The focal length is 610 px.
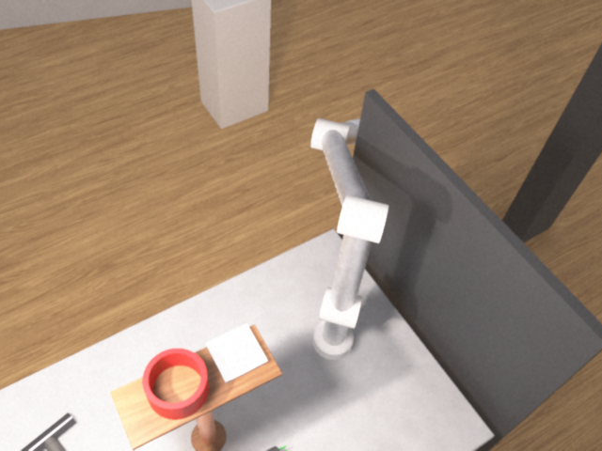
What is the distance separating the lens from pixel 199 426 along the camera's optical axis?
1064 millimetres

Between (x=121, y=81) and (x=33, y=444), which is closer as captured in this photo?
(x=33, y=444)

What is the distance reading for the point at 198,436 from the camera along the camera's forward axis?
1.16m

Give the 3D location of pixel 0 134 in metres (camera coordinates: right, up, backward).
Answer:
(-1.235, 0.373, -2.492)

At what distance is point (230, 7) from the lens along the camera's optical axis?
7.030 ft

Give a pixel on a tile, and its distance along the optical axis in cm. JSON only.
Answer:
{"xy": [236, 353], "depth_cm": 95.4}

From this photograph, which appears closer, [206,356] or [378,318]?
[206,356]

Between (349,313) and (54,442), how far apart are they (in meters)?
0.59

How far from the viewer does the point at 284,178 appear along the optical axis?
96.40 inches

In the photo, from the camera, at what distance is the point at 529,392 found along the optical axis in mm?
1084

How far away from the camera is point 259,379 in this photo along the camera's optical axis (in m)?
0.94

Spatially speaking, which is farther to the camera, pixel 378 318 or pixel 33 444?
pixel 378 318

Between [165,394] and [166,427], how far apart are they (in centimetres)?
5.0

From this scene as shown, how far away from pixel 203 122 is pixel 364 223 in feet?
5.86

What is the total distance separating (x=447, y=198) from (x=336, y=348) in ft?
1.30

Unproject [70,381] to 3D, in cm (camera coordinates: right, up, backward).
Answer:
(-46.0, -31.0, -121.0)

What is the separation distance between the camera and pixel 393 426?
3.934ft

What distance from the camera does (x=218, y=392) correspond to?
3.032 feet
